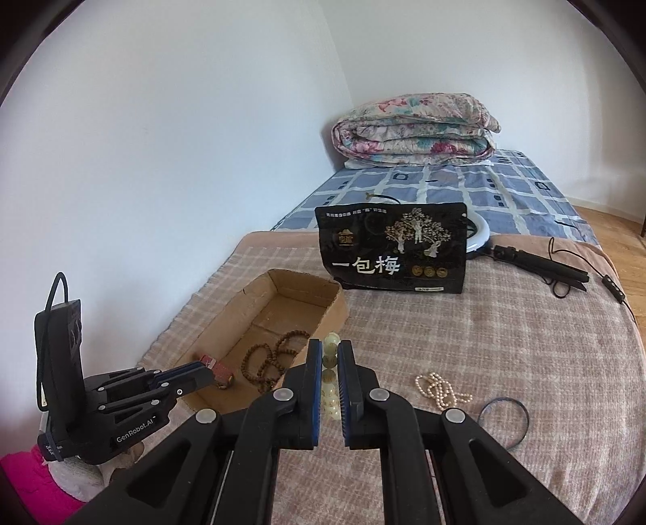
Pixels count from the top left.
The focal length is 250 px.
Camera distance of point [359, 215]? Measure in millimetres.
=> The estimated depth of point [359, 215] from the camera is 366 mm.
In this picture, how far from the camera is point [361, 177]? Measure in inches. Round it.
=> The range from the camera to point [361, 177] is 38 in.
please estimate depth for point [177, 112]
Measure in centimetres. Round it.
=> In this image, the depth of point [177, 112] is roughly 42 cm.
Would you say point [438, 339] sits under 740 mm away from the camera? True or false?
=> true
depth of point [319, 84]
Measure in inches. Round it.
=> The estimated depth of point [319, 84] from the camera is 36 in.
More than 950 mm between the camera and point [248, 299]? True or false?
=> false
